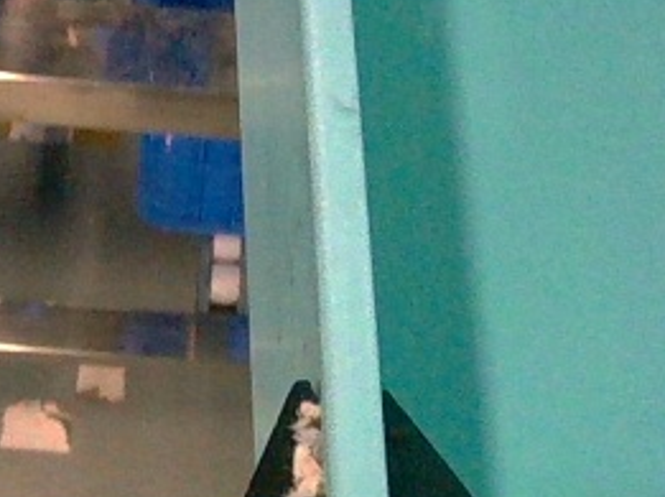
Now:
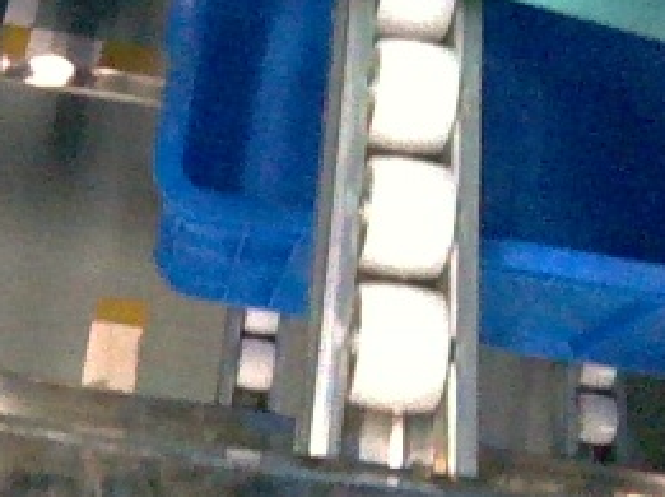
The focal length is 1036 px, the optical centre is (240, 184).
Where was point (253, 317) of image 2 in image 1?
[220, 243]
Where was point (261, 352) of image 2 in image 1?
[230, 274]
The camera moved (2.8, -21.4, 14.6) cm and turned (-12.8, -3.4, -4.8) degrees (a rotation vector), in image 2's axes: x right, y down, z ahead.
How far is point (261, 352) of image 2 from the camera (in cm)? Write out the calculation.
Same point in image 1: (230, 274)
Lens distortion: small
Without the rotation = (230, 274) rotated by (12.8, 3.4, 4.8) degrees = (294, 43)
Disparity in y = 43 - 352 = -309 px
Pixels from centre = 43 - 184 = -141 px
Depth = (focal length · move down - pixels from centre · move ahead) / disparity = (1036 · (-21.4) - (-141) · 14.6) / (-309) = (-22170.4 - (-2058.6)) / (-309) = -20111.8 / (-309) = 65.1 cm
